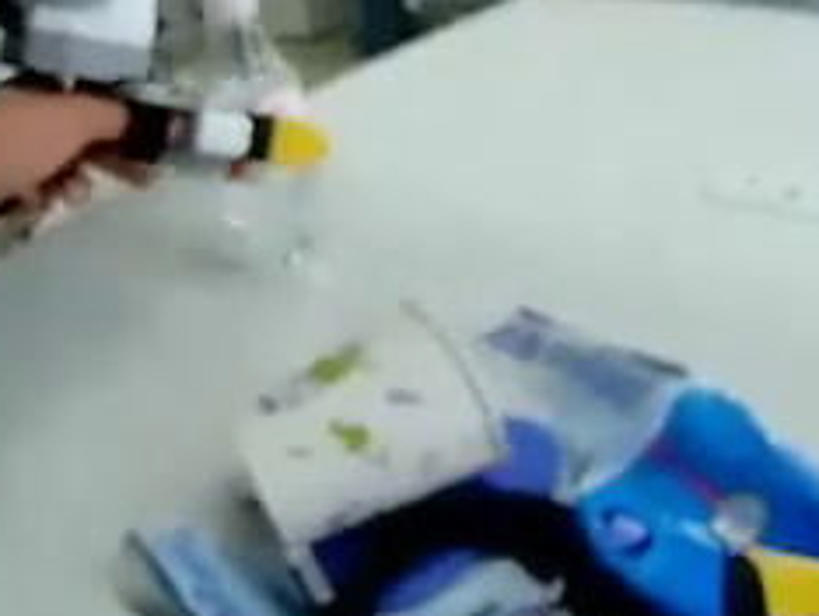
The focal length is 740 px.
From the image, estimate how long the white paper cup really is. Use centimeters. 8.3
the white paper cup broader than 12 cm No.
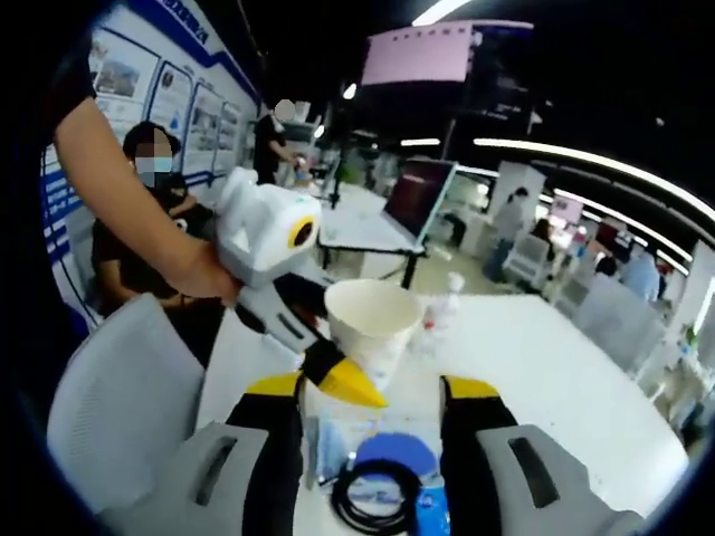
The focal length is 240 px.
the cup broader than 2.6 cm Yes.
